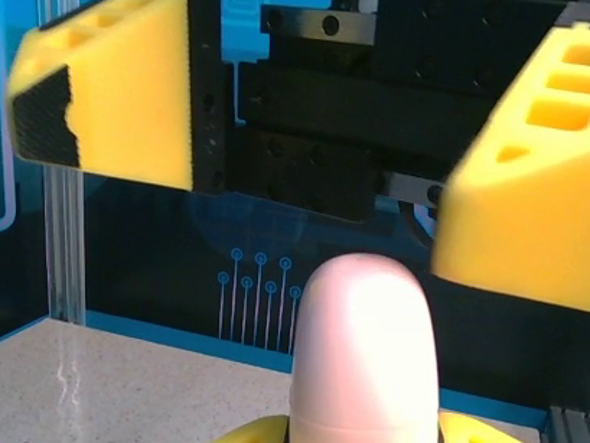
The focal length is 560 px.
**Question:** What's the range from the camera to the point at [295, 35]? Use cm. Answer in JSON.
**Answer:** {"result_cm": 17.8}

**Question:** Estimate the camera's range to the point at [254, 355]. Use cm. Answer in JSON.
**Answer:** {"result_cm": 81.3}

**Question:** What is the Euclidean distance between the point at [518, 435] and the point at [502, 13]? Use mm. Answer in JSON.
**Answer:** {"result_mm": 625}

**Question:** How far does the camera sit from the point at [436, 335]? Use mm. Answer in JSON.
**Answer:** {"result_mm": 732}

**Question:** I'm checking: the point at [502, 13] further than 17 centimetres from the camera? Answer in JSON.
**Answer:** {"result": false}

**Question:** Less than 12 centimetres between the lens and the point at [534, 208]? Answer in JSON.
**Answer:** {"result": true}

